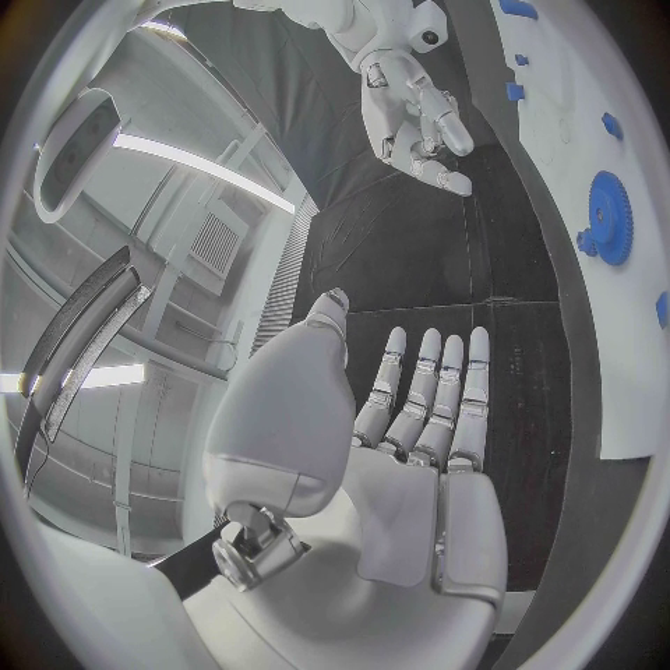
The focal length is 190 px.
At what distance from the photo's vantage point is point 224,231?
1.931 m

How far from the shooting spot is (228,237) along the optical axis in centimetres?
199.0

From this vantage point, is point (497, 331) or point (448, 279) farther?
point (448, 279)

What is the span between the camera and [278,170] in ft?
6.624

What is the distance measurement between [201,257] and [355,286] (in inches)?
74.86

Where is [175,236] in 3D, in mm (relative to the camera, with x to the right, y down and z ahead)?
(-1633, -794, 1397)

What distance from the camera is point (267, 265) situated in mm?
1891

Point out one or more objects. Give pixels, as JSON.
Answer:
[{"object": "gear", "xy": [610, 217]}]

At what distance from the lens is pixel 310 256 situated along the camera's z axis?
1386 mm

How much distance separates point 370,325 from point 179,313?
7.295 feet

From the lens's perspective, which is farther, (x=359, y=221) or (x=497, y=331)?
(x=359, y=221)

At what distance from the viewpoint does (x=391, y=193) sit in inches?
39.64

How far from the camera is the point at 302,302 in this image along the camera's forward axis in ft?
4.221

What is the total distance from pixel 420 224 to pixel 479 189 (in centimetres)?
32.8

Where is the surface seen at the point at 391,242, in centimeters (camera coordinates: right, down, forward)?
(27.8, -38.5, 91.4)

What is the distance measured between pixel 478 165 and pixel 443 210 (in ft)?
0.991

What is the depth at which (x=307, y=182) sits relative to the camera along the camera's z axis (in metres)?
1.306

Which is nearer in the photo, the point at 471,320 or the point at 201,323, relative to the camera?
the point at 471,320
